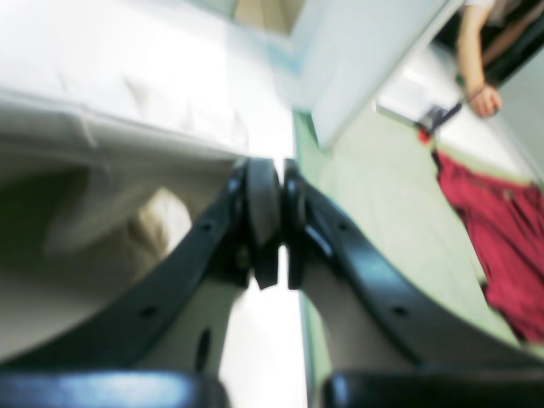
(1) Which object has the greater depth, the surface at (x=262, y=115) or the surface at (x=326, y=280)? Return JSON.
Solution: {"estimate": "surface at (x=262, y=115)"}
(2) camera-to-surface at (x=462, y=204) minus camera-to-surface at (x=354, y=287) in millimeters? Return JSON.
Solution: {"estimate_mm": 579}
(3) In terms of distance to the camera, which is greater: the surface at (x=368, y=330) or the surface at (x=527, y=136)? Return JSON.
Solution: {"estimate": "surface at (x=527, y=136)"}
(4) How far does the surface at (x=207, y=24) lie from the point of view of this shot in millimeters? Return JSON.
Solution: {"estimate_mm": 572}
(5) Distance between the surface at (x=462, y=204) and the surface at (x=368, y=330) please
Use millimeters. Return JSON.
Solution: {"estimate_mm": 698}
